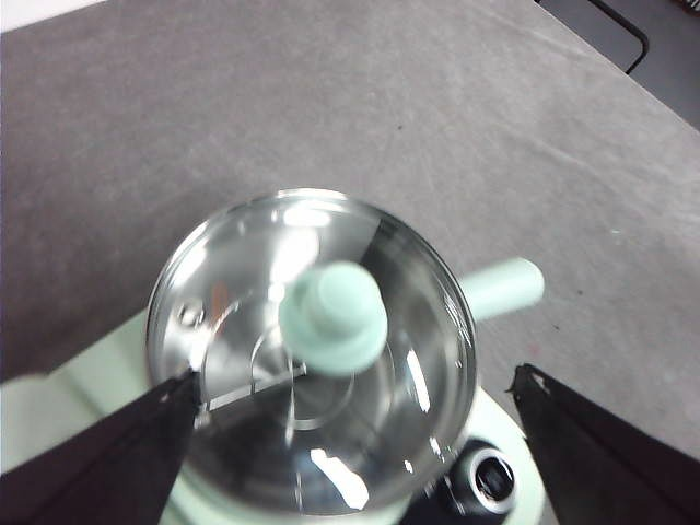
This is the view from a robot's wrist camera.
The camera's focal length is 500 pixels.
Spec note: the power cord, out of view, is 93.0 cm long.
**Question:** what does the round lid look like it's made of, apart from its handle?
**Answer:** see-through glass or clear plastic

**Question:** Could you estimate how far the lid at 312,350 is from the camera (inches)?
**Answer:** 8.2 in

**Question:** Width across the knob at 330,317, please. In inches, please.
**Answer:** 1.8 in

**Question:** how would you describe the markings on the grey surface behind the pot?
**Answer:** faint mottling with a few small specks

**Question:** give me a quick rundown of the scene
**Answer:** A round lid with a mint green knob sits in the middle of the view, with a mint handle sticking out to the right. There are more mint green parts and a black dial-like piece below it. Dark gripper fingers come in at the lower left and lower right.

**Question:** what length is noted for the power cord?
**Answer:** 93.0 cm

